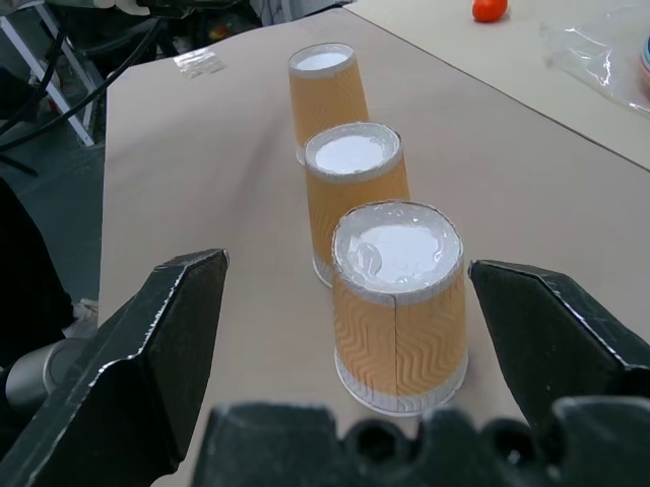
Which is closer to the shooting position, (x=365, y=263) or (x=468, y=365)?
(x=365, y=263)

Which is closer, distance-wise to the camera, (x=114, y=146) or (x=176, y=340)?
(x=176, y=340)

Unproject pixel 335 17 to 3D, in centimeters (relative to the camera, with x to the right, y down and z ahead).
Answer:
(2.3, -36.6, 66.4)

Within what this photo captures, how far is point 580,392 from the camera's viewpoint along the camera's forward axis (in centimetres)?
6.5

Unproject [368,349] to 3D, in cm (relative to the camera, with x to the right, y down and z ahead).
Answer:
(1.9, 4.5, 16.5)

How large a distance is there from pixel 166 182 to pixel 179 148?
5.7 centimetres

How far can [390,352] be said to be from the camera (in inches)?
6.30

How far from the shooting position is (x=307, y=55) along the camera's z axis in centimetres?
31.6

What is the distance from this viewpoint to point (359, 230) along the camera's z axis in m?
0.165

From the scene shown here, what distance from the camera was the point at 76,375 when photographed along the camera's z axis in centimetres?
5.6

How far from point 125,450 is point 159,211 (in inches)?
12.14

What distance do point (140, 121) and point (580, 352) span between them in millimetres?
508

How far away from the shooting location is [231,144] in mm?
404

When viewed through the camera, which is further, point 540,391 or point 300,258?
point 300,258

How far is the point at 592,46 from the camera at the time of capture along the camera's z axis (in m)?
0.416

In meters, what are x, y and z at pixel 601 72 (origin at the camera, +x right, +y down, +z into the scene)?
(0.268, -0.159, 0.384)

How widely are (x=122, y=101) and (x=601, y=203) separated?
1.781 ft

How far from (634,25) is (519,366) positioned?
50.4cm

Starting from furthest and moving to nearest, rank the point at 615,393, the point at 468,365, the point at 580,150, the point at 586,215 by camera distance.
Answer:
the point at 580,150 > the point at 586,215 > the point at 468,365 > the point at 615,393

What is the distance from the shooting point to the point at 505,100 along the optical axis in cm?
38.5

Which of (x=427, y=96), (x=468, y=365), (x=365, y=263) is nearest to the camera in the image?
(x=365, y=263)

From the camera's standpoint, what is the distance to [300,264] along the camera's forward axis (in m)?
0.276

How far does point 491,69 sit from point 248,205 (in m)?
0.309
